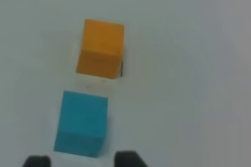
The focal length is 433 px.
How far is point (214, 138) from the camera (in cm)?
40.9
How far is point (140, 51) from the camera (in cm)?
46.2
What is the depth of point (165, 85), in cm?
43.8
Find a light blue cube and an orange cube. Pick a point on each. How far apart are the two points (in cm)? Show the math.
Light blue cube: at (80, 123), depth ≈ 36.1 cm
Orange cube: at (101, 48), depth ≈ 40.9 cm
Difference across the image ≈ 6.8 cm
Depth difference = 40.9 - 36.1 = 4.8 cm
Total distance = √(difference across the image² + depth difference²) = √(6.8² + 4.8²) = 8.3 cm
